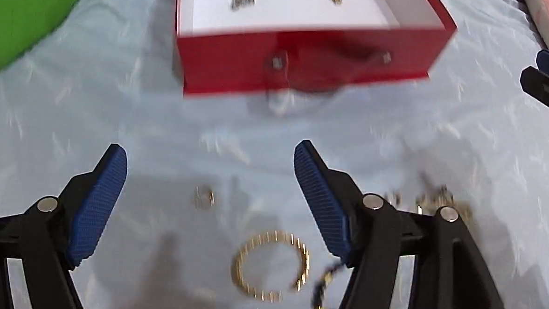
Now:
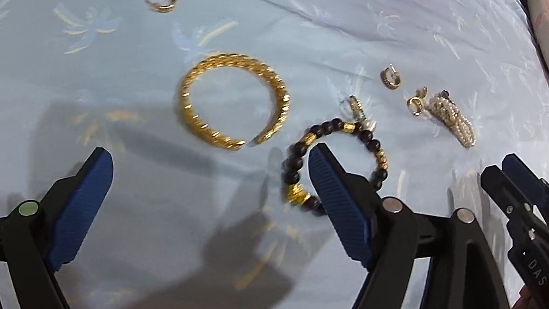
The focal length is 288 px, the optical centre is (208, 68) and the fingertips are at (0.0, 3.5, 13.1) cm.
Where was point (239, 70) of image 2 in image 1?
[272, 243]
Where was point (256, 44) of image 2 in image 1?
[281, 217]
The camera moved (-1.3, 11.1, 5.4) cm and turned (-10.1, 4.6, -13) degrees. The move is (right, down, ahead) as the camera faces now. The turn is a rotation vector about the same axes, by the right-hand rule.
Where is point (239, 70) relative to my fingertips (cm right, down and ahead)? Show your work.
Match in image 1: (272, 243)
Lens distortion: too large to triangulate
Estimated depth ≈ 17.3 cm
Right of the camera = (x − centre x) × depth ÷ focal length = (239 − 208) × 17.3 ÷ 288 = 1.9 cm
Down from the camera = (y − centre y) × depth ÷ focal length = (70 − 68) × 17.3 ÷ 288 = 0.1 cm
From the fingertips = (right, down, depth) − fingertips = (1.9, 0.1, 17.3) − (0.0, 3.5, 13.1) = (1.9, -3.4, 4.2) cm
Between the fingers? no
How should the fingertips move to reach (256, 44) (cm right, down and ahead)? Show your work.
Match in image 1: (281, 217)
Lens distortion: too large to triangulate
Estimated depth ≈ 18.6 cm
Right of the camera = (x − centre x) × depth ÷ focal length = (256 − 208) × 18.6 ÷ 288 = 3.1 cm
Down from the camera = (y − centre y) × depth ÷ focal length = (44 − 68) × 18.6 ÷ 288 = -1.6 cm
From the fingertips = (right, down, depth) − fingertips = (3.1, -1.6, 18.6) − (0.0, 3.5, 13.1) = (3.1, -5.1, 5.5) cm
Between the fingers? no
